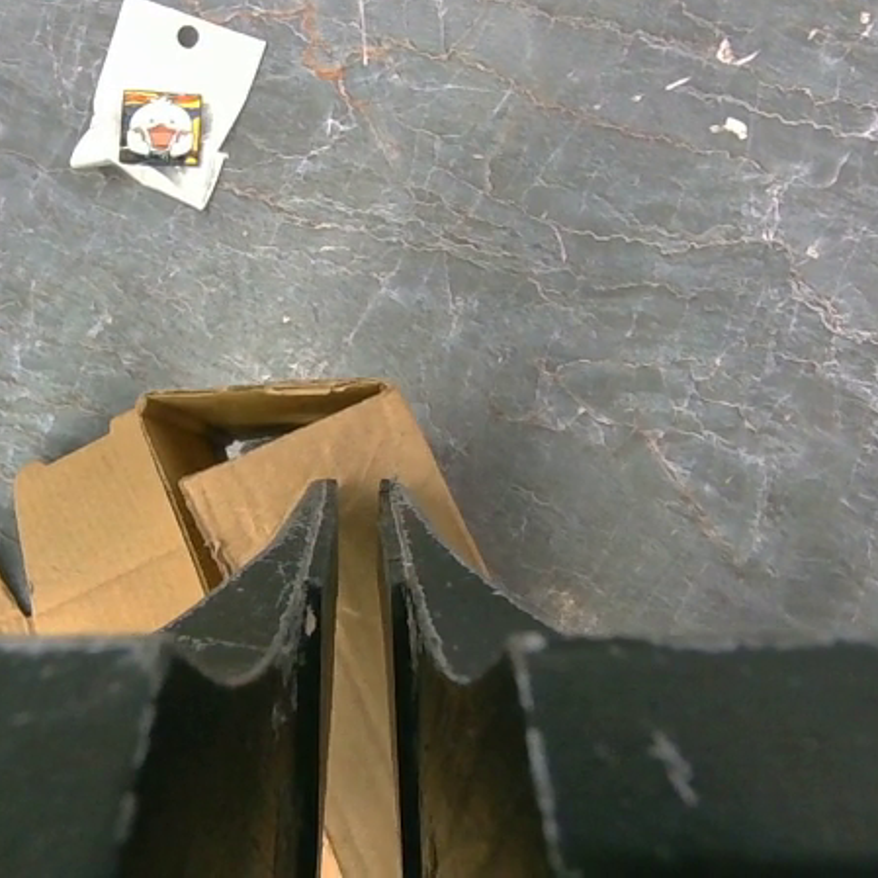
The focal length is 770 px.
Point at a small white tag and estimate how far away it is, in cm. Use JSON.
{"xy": [167, 51], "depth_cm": 26.6}
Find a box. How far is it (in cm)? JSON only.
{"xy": [131, 525], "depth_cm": 25.6}
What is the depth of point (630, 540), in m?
0.232
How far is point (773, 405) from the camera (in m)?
0.229
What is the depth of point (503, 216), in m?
0.248
